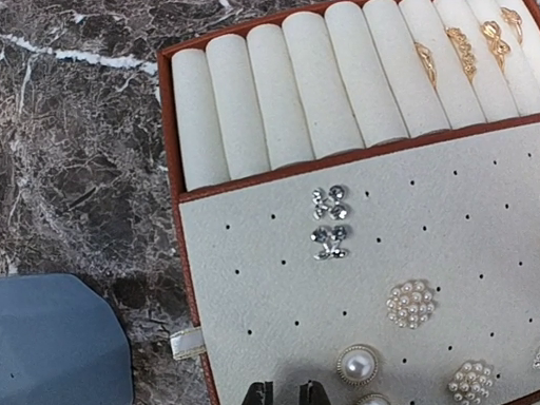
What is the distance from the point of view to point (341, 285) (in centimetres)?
10.1

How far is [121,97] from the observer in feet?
0.511

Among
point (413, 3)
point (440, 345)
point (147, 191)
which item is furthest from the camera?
point (147, 191)

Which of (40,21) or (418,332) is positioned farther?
(40,21)

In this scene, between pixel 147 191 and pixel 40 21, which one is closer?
pixel 147 191

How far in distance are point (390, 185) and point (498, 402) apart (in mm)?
78

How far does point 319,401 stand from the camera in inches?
3.09

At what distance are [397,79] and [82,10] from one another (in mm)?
182

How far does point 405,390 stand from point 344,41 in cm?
11.5

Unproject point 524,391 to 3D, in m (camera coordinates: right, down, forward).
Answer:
(0.080, 0.060, 0.083)

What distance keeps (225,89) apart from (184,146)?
0.080ft

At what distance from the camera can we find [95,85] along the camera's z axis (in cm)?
16.1

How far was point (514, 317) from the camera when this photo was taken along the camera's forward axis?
0.089m

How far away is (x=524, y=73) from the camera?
102 millimetres

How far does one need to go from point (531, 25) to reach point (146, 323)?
0.195 metres

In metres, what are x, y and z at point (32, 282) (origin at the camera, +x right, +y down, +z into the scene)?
(-0.092, 0.030, 0.116)

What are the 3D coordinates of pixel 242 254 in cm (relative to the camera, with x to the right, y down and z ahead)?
(-0.8, 1.6, 10.8)

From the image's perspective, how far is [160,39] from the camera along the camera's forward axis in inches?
6.21

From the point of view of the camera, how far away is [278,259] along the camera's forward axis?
0.106m

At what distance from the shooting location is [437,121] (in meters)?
0.105

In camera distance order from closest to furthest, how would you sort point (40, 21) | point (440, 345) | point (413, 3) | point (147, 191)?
point (440, 345)
point (413, 3)
point (147, 191)
point (40, 21)

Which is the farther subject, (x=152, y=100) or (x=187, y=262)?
(x=152, y=100)

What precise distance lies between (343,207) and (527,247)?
0.201 feet
